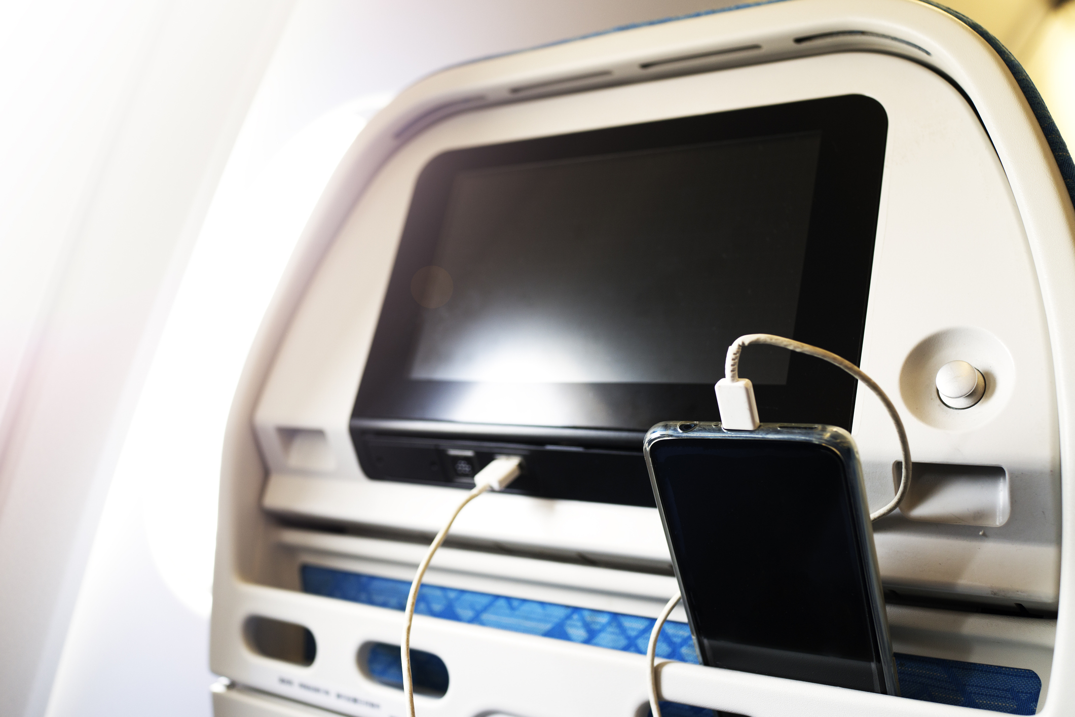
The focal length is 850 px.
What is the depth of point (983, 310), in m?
0.314
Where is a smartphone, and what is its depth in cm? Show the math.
Position in the image: (773, 550)
Edge pixels: (696, 422), (857, 688)
Apparent size = √((857 − 696)² + (688 − 422)²) = 311 px
Real size ≈ 10.9 cm
Distance from the camera = focal length × real size / apparent size = 850 × 10.9 / 311 = 29.8 cm
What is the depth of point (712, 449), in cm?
29.0
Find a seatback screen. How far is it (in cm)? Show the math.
Position in the image: (618, 292)
Edge pixels: (356, 404), (881, 181)
Apparent size = √((881 − 356)² + (404 − 181)²) = 570 px
Real size ≈ 26.4 cm
Distance from the camera = focal length × real size / apparent size = 850 × 26.4 / 570 = 39.4 cm
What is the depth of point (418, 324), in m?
0.441
